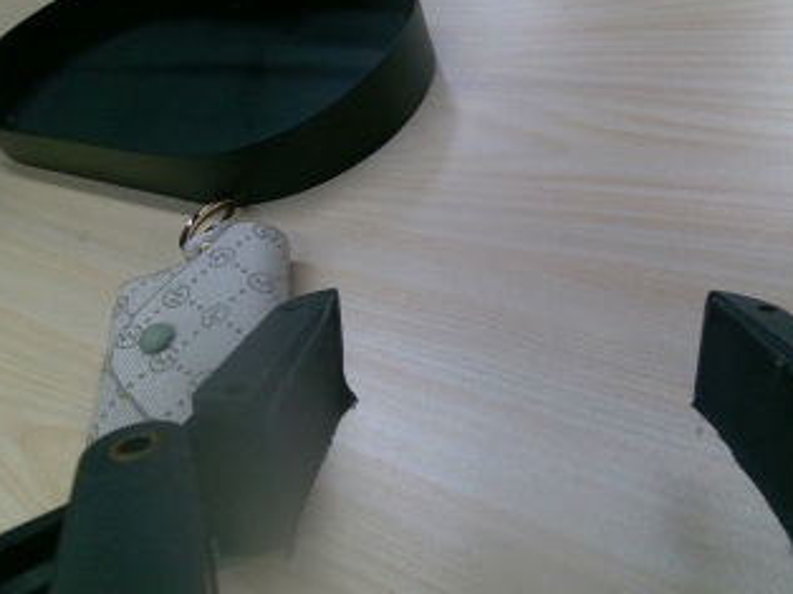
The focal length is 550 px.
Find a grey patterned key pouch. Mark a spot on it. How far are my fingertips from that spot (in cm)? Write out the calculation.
Where the fingertips would meet: pixel (514, 322), depth ≈ 11.2 cm
Grey patterned key pouch: pixel (190, 309), depth ≈ 17.0 cm
Ahead = object depth - fingertip depth = 17.0 - 11.2 = 5.8 cm
Right of the fingertips ≈ -9.6 cm
Down from the fingertips ≈ 0.0 cm
Straight-line distance = sqrt(ahead^2 + right^2 + down^2) = sqrt(5.8^2 + (-9.6)^2 + 0.0^2) = 11.2 cm
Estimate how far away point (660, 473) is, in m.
0.138
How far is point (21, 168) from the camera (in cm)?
30.4
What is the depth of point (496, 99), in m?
0.239
